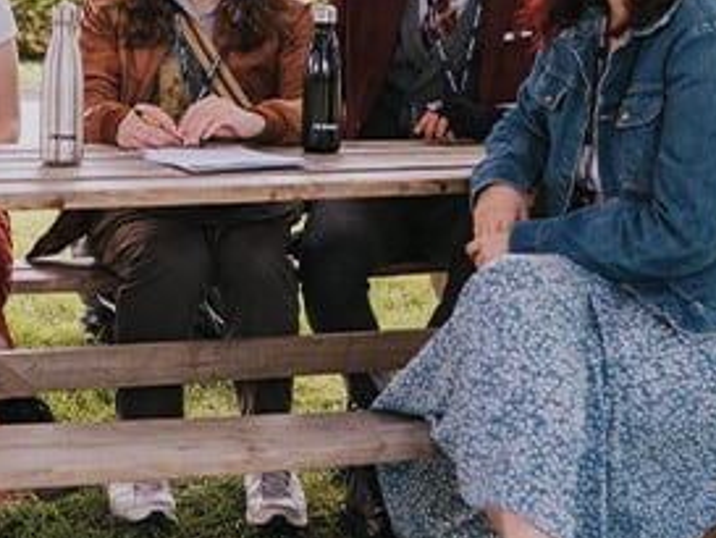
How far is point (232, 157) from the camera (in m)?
3.236
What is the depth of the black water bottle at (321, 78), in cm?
350.0
